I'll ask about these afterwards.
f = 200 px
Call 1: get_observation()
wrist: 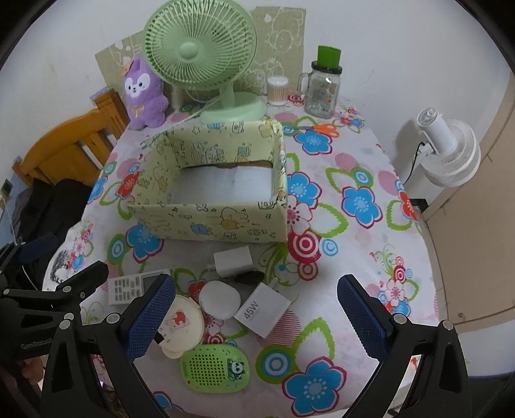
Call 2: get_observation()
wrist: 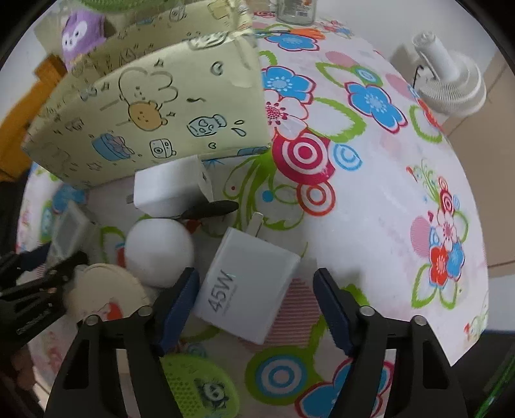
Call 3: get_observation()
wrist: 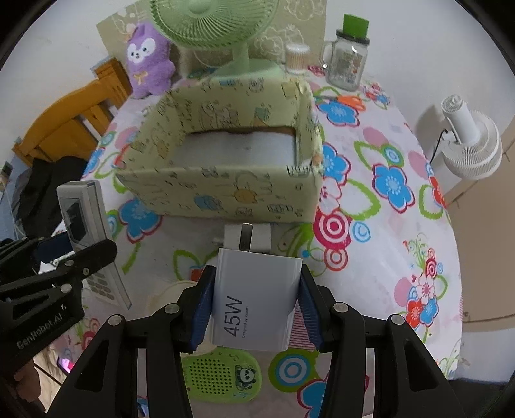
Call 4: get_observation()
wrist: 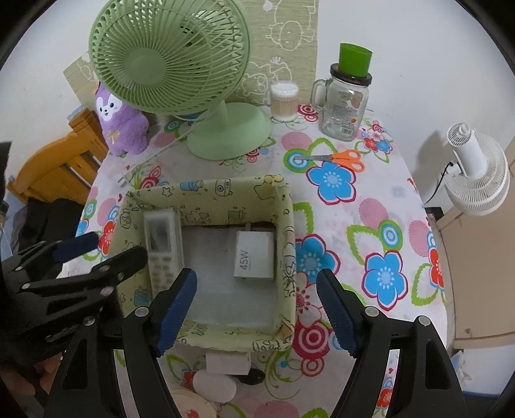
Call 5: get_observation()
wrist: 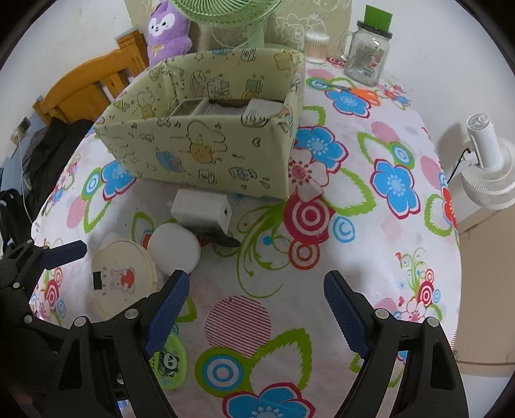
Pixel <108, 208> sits 8.2 inches from the camera.
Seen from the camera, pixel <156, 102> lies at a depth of 8.1 inches.
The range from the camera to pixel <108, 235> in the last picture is 6.9 inches.
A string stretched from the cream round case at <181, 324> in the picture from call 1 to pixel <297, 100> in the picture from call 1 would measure 22.7 inches.
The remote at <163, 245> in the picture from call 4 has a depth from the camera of 8.9 inches.
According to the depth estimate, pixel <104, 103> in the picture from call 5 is 21.3 inches from the camera.
